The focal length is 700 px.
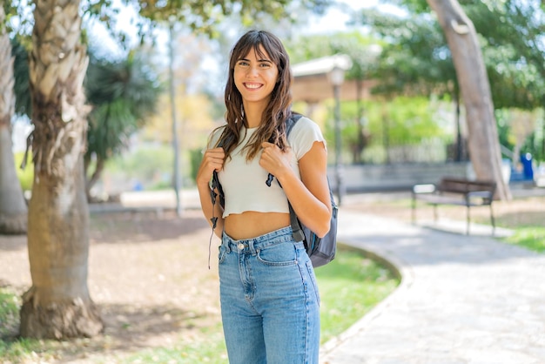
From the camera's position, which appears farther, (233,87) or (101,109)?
(101,109)

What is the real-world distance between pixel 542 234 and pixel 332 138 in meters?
20.1

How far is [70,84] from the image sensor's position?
5609mm

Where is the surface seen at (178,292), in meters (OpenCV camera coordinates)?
(-1.12, 1.31, 8.30)

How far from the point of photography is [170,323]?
22.2 ft

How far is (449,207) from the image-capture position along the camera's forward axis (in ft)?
51.1

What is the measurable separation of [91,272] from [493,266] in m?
5.15

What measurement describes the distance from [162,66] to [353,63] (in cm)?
2266

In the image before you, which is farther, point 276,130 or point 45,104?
point 45,104

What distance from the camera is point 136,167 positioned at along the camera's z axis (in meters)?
33.7

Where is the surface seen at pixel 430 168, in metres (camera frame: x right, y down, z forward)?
(5.54, -0.47, 24.44)

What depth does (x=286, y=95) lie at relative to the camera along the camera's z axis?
268 cm

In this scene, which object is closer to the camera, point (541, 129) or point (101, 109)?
point (101, 109)

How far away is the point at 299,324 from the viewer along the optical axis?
2.50 m

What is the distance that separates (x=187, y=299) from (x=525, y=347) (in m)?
4.08

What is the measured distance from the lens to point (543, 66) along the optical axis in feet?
63.2

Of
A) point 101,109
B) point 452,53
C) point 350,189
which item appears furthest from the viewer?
point 350,189

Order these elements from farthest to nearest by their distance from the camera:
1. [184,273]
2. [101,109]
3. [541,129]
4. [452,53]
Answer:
[541,129], [101,109], [452,53], [184,273]

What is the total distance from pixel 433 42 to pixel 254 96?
61.7 ft

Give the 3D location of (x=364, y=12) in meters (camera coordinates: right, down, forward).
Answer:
(2.72, -5.01, 20.61)

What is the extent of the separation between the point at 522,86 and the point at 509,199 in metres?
4.70

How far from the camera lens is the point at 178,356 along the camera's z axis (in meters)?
5.41

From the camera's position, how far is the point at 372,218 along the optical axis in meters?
14.6
